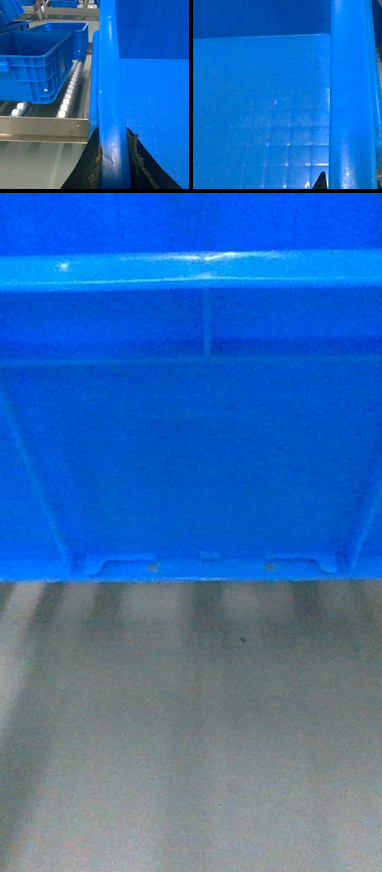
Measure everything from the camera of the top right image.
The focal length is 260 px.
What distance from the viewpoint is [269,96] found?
0.289 meters

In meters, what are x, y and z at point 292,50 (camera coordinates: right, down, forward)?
(0.007, -0.052, 0.315)

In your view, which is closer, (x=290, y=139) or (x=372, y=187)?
(x=372, y=187)

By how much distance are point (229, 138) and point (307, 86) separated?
0.099 metres

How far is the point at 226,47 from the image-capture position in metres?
0.332

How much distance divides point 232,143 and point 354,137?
0.201m

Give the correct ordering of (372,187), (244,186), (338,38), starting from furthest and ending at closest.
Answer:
(244,186) → (338,38) → (372,187)

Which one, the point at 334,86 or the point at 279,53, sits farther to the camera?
the point at 279,53

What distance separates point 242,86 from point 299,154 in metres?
0.108

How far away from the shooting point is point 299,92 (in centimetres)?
28.5

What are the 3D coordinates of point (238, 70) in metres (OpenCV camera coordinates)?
(-0.057, -0.027, 0.316)

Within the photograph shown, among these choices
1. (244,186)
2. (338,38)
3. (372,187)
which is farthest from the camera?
(244,186)

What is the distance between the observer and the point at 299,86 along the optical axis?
28.9cm

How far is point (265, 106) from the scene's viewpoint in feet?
0.927

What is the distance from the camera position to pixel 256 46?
1.066 feet

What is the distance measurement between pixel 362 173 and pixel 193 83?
0.277 metres

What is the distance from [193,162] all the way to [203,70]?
0.374 feet

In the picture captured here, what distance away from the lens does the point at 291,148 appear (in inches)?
9.83

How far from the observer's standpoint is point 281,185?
0.231 m

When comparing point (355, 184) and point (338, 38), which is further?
point (338, 38)

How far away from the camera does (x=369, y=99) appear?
9.4 centimetres

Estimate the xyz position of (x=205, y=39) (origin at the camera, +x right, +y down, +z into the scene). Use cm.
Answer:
(-9.9, -6.7, 33.8)

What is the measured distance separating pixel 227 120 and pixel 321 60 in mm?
126
